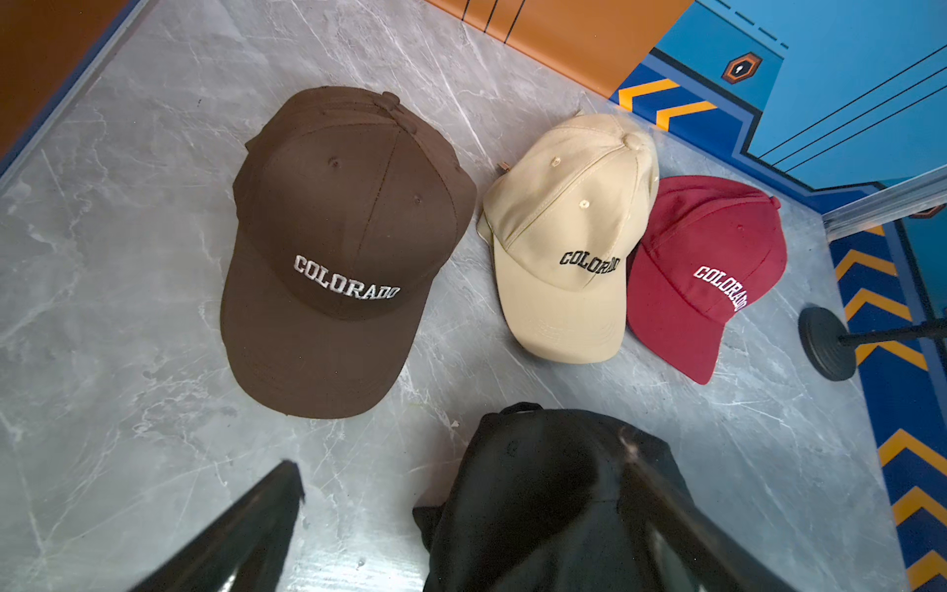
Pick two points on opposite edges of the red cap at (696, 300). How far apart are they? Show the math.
Actual span ≈ 23.7 cm
Opposite edges: (674, 366), (737, 182)
Span in the image = √((737 − 674)² + (366 − 182)²) = 194 px
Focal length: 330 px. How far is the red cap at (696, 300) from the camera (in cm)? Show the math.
Depth = focal length × actual span / span in the image = 330 × 23.7 / 194 = 40.3 cm
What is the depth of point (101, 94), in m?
0.301
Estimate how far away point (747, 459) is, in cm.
43.7
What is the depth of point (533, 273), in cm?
36.4
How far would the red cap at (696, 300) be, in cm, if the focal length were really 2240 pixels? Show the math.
Depth = focal length × actual span / span in the image = 2240 × 23.7 / 194 = 273.6 cm
